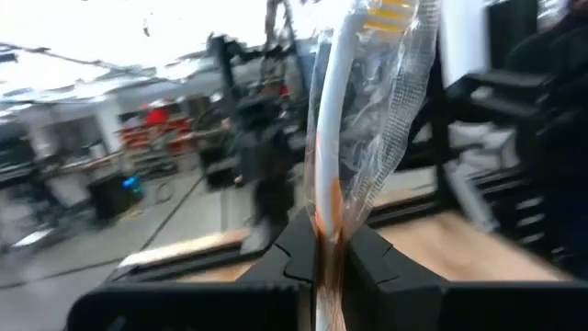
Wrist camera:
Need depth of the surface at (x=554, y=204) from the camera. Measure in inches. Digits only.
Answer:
25.6
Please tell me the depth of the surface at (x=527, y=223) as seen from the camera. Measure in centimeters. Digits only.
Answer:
67.1
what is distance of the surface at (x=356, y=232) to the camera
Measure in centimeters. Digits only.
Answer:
8.5
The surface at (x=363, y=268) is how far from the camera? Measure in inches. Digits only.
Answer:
2.6
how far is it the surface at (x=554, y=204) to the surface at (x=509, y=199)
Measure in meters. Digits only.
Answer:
0.086
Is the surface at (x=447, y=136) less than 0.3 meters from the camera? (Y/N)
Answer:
N
